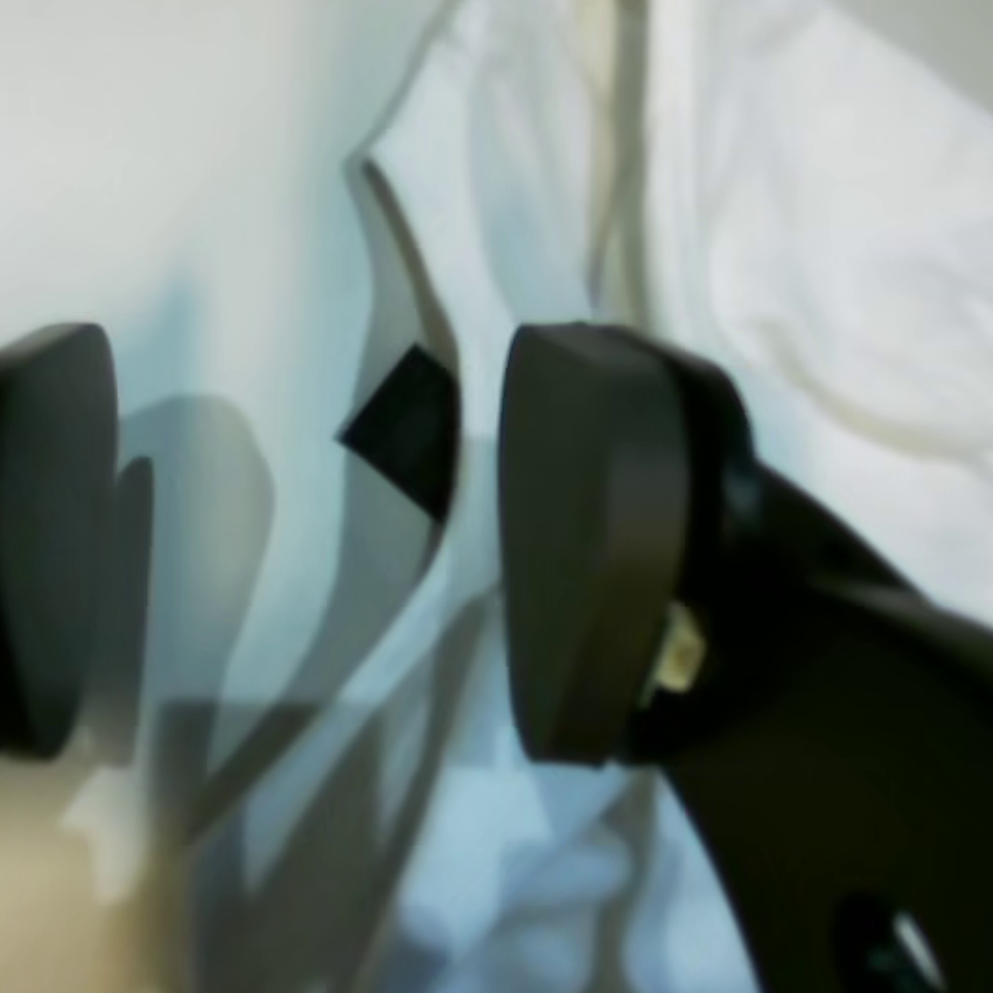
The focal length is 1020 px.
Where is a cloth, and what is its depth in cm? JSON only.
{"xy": [671, 159], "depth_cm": 18.0}
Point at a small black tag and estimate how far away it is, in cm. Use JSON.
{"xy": [405, 426], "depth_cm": 16.8}
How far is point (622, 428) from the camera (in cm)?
8.0
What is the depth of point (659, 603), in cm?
8.1
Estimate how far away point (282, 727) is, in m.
0.161
